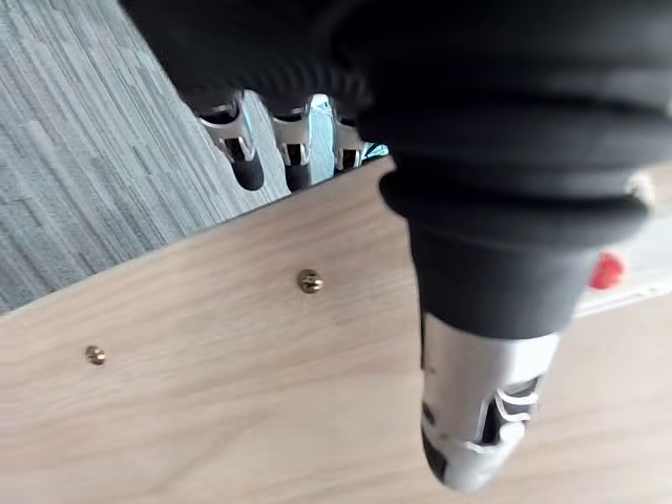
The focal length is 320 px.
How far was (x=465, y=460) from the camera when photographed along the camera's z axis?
0.225ft

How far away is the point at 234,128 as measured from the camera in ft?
0.42

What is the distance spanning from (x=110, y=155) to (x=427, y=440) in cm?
119.5

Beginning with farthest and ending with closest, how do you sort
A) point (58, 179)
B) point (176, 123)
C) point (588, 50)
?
point (176, 123), point (58, 179), point (588, 50)

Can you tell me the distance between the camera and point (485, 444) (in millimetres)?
66

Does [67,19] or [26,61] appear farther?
[67,19]

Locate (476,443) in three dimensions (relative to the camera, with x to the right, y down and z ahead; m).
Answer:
(0.027, 0.038, 0.066)

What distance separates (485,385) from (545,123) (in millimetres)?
45

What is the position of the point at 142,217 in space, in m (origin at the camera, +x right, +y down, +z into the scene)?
(-0.623, -0.132, 0.980)

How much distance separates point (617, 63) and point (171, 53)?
0.08 m

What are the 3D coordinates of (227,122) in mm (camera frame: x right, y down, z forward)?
(-44, -52, 120)

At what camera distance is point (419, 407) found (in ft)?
0.40

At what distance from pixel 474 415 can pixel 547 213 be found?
1.65 inches

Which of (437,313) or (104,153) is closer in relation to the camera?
(437,313)

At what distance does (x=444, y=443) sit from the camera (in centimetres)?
7.0

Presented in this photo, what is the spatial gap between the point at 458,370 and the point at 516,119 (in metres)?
0.04

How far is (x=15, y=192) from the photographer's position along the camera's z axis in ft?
2.25

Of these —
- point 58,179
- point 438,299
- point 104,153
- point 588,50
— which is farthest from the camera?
point 104,153

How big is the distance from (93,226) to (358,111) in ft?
3.32

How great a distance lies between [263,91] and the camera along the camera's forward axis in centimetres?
7.1

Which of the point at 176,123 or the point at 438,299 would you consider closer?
the point at 438,299

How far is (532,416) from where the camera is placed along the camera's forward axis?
0.11 meters

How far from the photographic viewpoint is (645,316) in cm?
6.9
